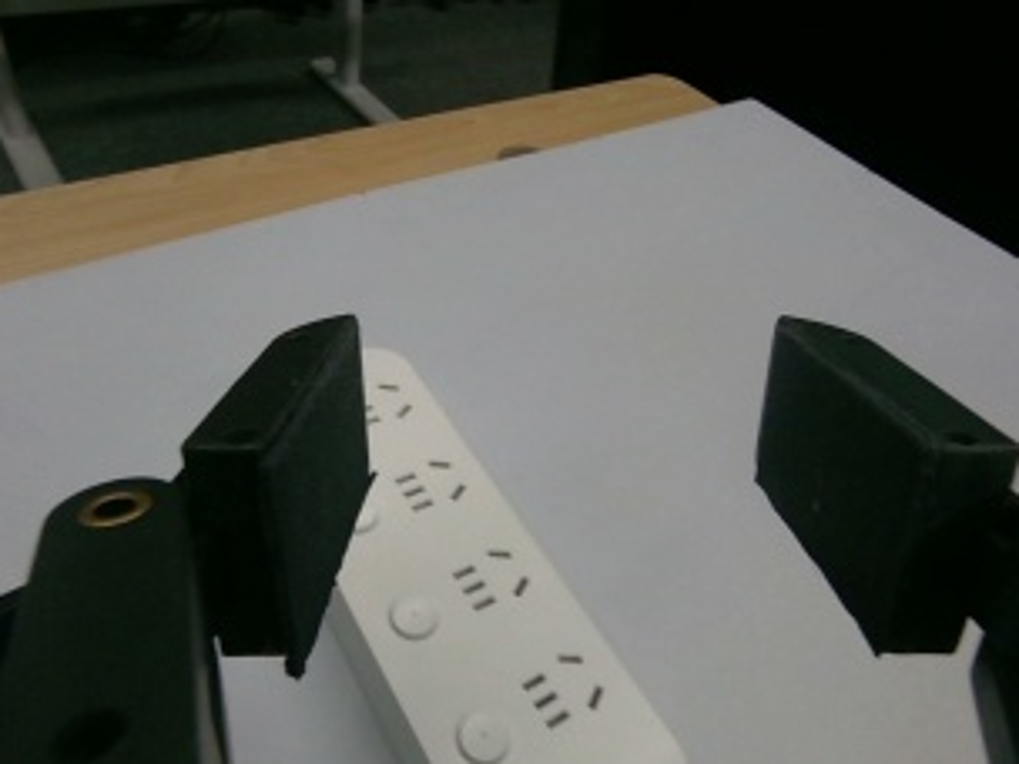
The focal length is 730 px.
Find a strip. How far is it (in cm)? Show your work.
Position in the image: (477, 618)
Edge pixels: (366, 688), (547, 561)
Span in the image = √((547 − 366)² + (688 − 561)²) = 221 px
Actual span ≈ 7.0 cm
Distance from the camera = focal length × actual span ÷ span in the image = 730 × 7.0 ÷ 221 = 23.1 cm
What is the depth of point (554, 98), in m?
0.613
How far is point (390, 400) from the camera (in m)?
0.284
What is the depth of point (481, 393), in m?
0.341
